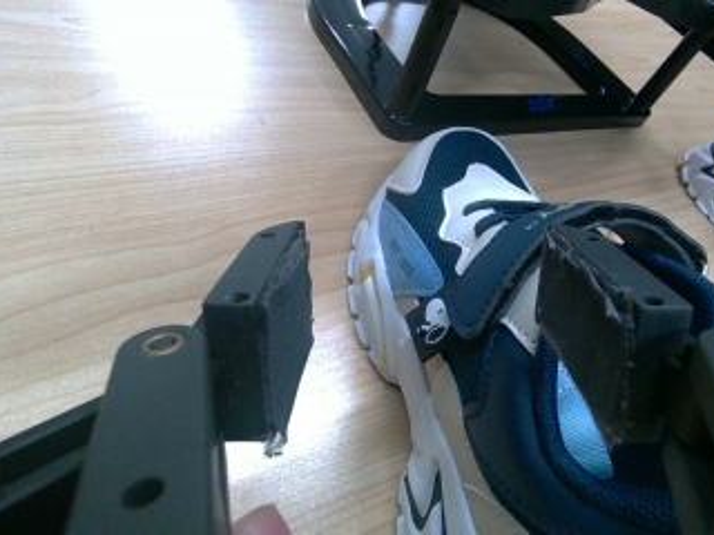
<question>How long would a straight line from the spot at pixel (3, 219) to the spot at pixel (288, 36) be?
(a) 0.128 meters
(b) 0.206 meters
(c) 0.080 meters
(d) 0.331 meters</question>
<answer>(b)</answer>
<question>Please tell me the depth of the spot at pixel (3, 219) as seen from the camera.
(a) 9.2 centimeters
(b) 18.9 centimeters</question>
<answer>(b)</answer>
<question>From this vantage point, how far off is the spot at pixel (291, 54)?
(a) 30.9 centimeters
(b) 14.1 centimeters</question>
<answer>(a)</answer>
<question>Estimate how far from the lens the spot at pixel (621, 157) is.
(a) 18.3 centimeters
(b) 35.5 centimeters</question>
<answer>(b)</answer>
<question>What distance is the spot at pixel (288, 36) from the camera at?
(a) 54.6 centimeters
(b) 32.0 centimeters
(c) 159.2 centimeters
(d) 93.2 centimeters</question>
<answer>(b)</answer>
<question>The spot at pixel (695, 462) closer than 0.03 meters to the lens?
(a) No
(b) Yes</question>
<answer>(a)</answer>
